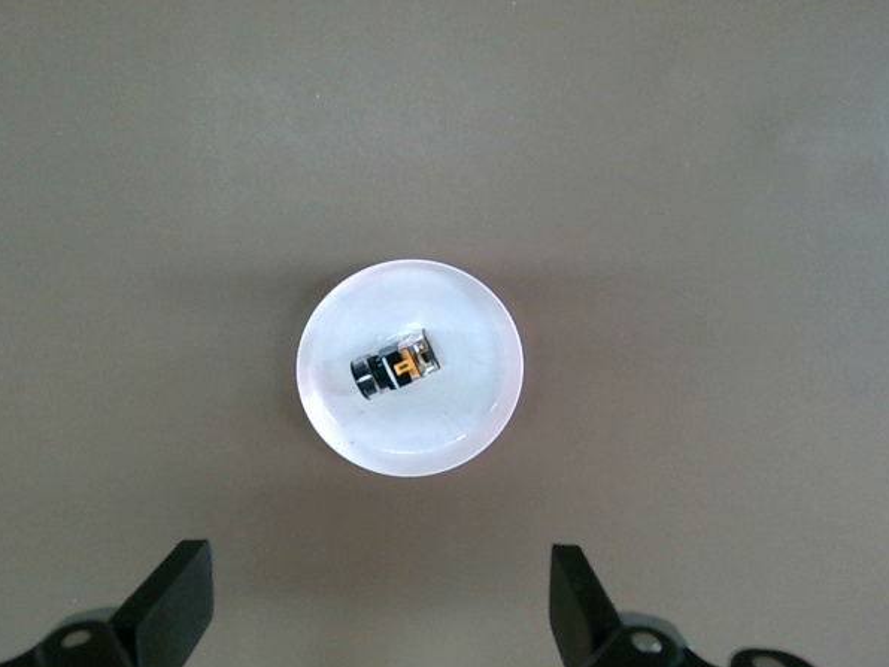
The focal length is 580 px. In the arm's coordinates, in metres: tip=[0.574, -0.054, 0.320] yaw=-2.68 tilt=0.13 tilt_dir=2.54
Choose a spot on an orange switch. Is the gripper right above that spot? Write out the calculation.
Orange switch: at (399, 367)
Going straight down, the gripper lands at: (382, 333)
Offset right in the image ≈ 0.013 m
Offset up in the image ≈ -0.021 m
Image right, in the arm's axes = (cos(yaw), sin(yaw)) = (cos(-2.68), sin(-2.68)) = (-0.895, -0.445)
Image up, in the arm's axes = (-sin(yaw), cos(yaw)) = (0.445, -0.895)
Move = offset right * image right + offset up * image up = 0.013 * (-0.895, -0.445) + (-0.021) * (0.445, -0.895) = (-0.021, 0.013) m
Goal = tip + move = (0.574, -0.054) + (-0.021, 0.013) = (0.553, -0.041) m
Length of the move = sqrt((-0.021)^2 + 0.013^2) = 0.025 m
Lined up (within 0.02 m)? 0.025 >= 0.02, so no
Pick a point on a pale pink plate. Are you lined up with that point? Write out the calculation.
Pale pink plate: at (451, 436)
Going straight down, the gripper lands at: (382, 333)
Offset right in the image ≈ 0.058 m
Offset up in the image ≈ -0.092 m
Image right, in the arm's axes = (cos(yaw), sin(yaw)) = (cos(-2.68), sin(-2.68)) = (-0.895, -0.445)
Image up, in the arm's axes = (-sin(yaw), cos(yaw)) = (0.445, -0.895)
Move = offset right * image right + offset up * image up = 0.058 * (-0.895, -0.445) + (-0.092) * (0.445, -0.895) = (-0.093, 0.057) m
Goal = tip + move = (0.574, -0.054) + (-0.093, 0.057) = (0.481, 0.003) m
Length of the move = sqrt((-0.093)^2 + 0.057^2) = 0.109 m
Lined up (within 0.02 m)? 0.109 >= 0.02, so no
